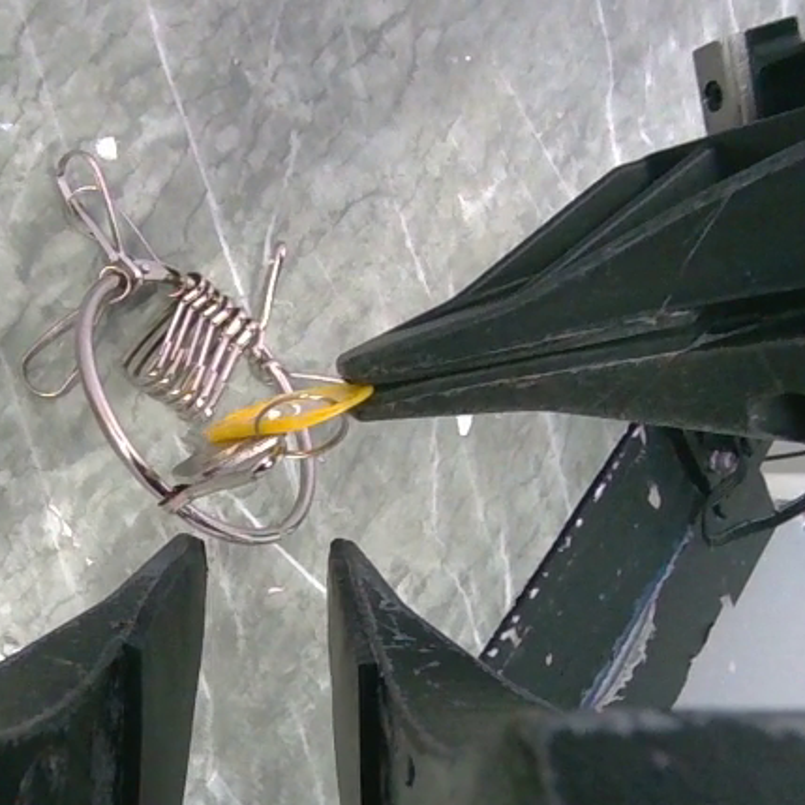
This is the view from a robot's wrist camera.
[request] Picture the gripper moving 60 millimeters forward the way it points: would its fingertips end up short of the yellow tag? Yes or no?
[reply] No.
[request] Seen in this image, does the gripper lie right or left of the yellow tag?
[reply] left
